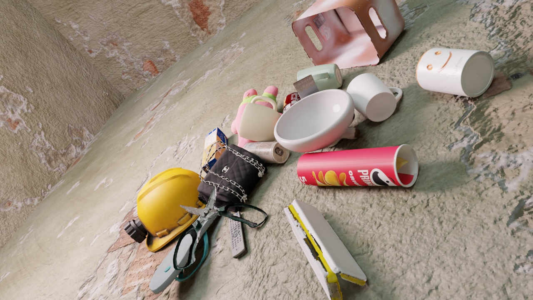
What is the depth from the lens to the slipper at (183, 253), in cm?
87.1
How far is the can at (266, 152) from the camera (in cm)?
96.8
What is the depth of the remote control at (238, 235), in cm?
82.3
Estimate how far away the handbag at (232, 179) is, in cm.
91.7
